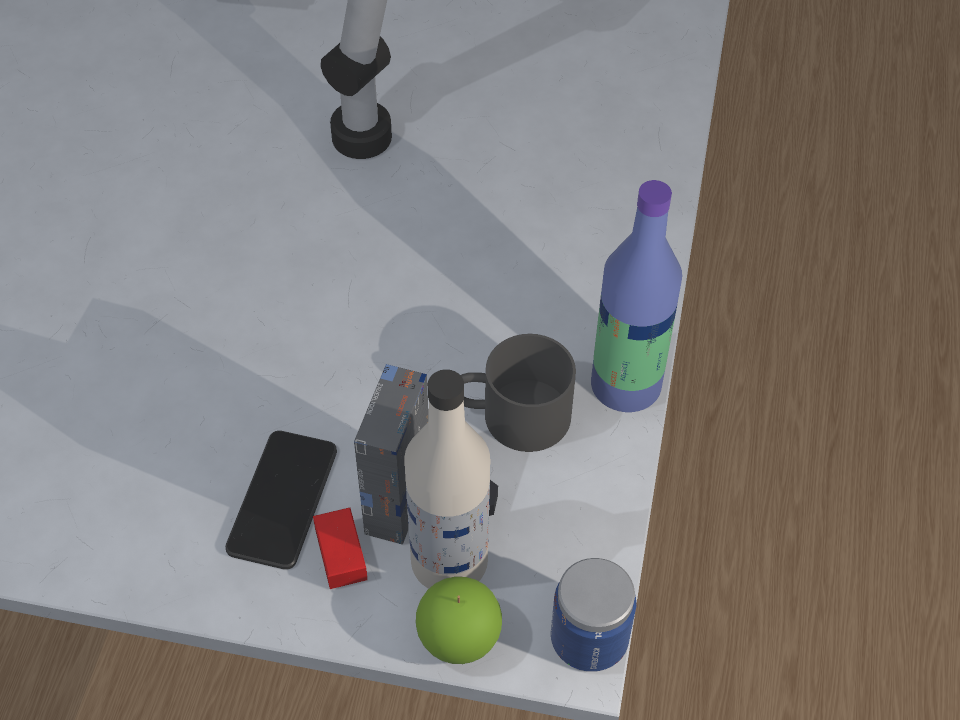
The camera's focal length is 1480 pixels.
quick q: the surface at (x=396, y=519) farther from cam than the surface at (x=772, y=462)? Return a boolean.
false
Is it the case that the jar at (x=593, y=614) lies farther from the camera than the mug at (x=529, y=382)? Return a boolean.
false
Depth reading at the bottle at (x=637, y=308)?
1.42m
Between the mug at (x=529, y=382) and the surface at (x=324, y=546), how far is it?
0.29m
